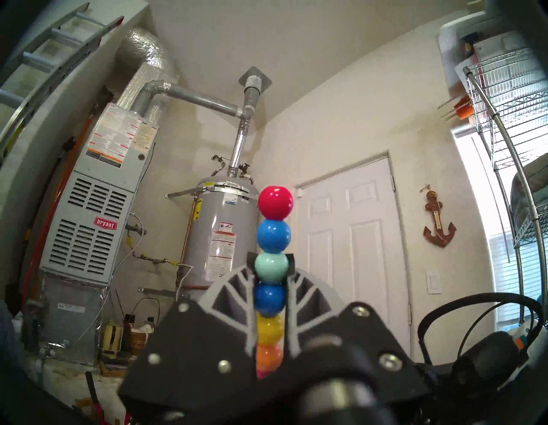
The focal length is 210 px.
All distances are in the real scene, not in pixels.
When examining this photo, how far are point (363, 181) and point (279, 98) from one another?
1.572 meters

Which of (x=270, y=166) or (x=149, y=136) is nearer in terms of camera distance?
(x=149, y=136)

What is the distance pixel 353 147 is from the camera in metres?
1.592

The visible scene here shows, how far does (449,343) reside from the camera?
31.12 inches

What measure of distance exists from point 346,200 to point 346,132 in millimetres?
604

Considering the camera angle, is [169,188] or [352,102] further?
[169,188]

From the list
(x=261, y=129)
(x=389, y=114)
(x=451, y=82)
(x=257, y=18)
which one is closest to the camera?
(x=451, y=82)

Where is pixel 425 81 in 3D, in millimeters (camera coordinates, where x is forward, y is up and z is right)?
(1272, 940, 1095)

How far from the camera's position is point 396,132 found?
1358 millimetres

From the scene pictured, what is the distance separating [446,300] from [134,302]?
208.8 cm

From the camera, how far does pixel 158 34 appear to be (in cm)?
166.1

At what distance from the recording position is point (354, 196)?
148.0 cm

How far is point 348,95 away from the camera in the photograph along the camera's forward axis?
1813 millimetres

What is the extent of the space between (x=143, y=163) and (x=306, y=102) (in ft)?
6.008

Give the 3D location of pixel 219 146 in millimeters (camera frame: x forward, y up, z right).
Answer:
(2583, 825, -691)

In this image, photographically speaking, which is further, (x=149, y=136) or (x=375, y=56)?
(x=375, y=56)

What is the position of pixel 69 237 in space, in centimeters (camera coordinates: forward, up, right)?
(82.6, -12.1, -98.0)

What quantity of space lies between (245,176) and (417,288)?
1.760m

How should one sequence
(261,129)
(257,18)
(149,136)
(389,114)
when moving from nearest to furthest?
(149,136)
(389,114)
(257,18)
(261,129)

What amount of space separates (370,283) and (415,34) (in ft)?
6.880

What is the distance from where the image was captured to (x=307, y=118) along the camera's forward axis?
214.9 cm

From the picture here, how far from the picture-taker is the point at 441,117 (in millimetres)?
1067

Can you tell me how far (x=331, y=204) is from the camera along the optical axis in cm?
160.1
